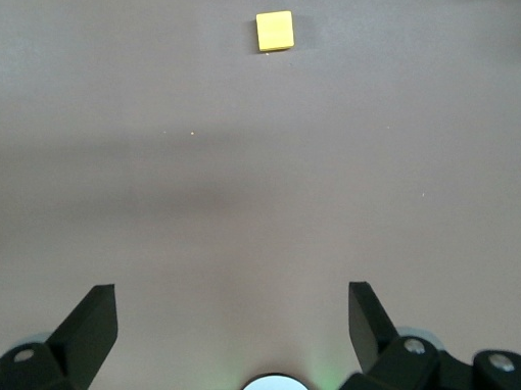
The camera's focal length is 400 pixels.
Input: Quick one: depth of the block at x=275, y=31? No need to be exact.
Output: Approx. 56 centimeters
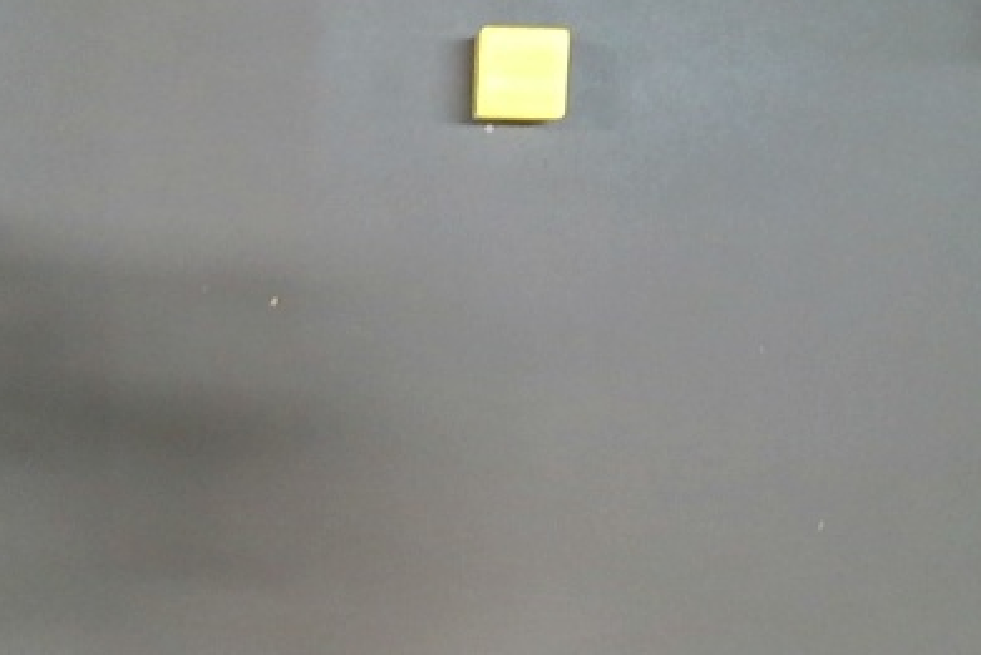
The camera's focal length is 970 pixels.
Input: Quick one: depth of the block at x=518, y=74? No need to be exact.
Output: Approx. 54 centimeters
